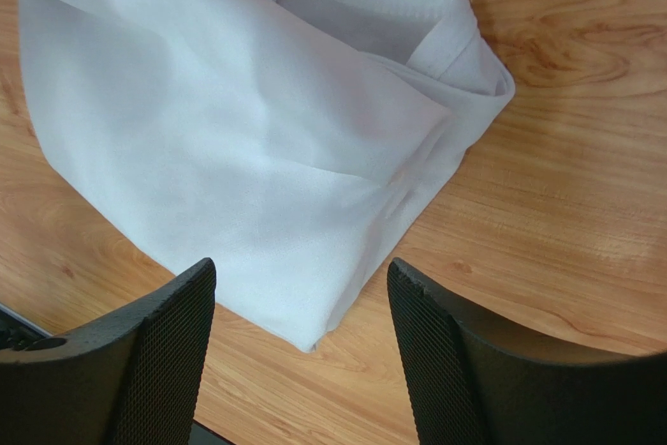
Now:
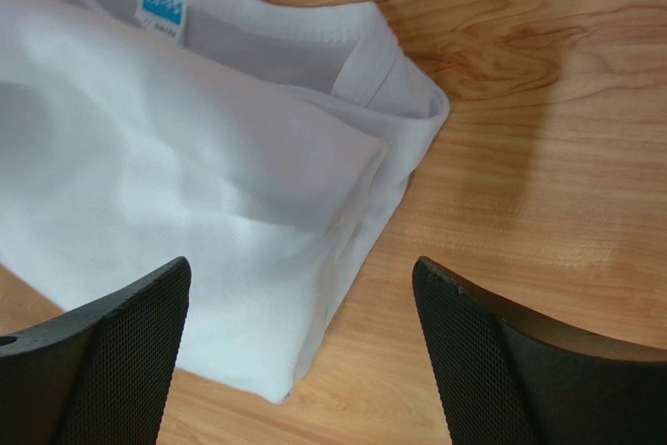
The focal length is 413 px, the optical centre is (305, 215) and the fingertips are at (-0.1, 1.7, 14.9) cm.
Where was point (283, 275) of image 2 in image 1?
[337, 223]
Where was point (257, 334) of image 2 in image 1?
[301, 277]
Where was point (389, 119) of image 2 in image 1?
[457, 93]
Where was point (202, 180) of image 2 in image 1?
[280, 129]
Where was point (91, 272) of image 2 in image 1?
[158, 204]
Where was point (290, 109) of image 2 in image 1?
[371, 70]
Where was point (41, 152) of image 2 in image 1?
[136, 91]
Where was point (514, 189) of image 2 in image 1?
[563, 176]
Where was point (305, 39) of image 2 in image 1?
[389, 12]
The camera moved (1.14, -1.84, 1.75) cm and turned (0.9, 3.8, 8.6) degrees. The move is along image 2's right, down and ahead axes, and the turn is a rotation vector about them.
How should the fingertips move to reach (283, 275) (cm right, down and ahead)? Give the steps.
Same point in image 1: (337, 223)
Lens distortion: small
Without the rotation = (337, 223) rotated by (-0.9, -3.8, -8.6) degrees = (311, 227)
Shift in y = 227 - 275 = -48 px
Pixels from centre = 227 - 215 = 12 px
Depth = (focal length × move down - pixels from centre × move ahead) / shift = (413 × (-1.84) - 12 × 1.75) / (-48) = (-759.92 - 21) / (-48) = -780.92 / (-48) = 16.3 cm
Right of the camera = (x - centre x) × depth / focal length = (283 - 305) × 16.3 / 413 = -0.9 cm
Down from the camera = (y - centre y) × depth / focal length = (275 - 215) × 16.3 / 413 = 2.4 cm
From the fingertips = (right, down, depth) - fingertips = (-0.9, 2.4, 16.3) - (-0.1, 1.7, 14.9) = (-0.8, 0.7, 1.4) cm
If I closed now, would that point be between the fingertips? maybe
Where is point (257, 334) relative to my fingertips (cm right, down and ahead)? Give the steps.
Same point in image 1: (301, 277)
Lens distortion: small
Without the rotation = (301, 277) rotated by (-0.9, -3.8, -8.6) degrees = (283, 286)
Shift in y = 286 - 334 = -48 px
Pixels from centre = 286 - 215 = 71 px
Depth = (focal length × move down - pixels from centre × move ahead) / shift = (413 × (-1.84) - 71 × 1.75) / (-48) = (-759.92 - 124.25) / (-48) = -884.17 / (-48) = 18.4 cm
Right of the camera = (x - centre x) × depth / focal length = (257 - 305) × 18.4 / 413 = -2.1 cm
Down from the camera = (y - centre y) × depth / focal length = (334 - 215) × 18.4 / 413 = 5.3 cm
From the fingertips = (right, down, depth) - fingertips = (-2.1, 5.3, 18.4) - (-0.1, 1.7, 14.9) = (-2.0, 3.6, 3.5) cm
If I closed now, would that point be between the fingertips? no
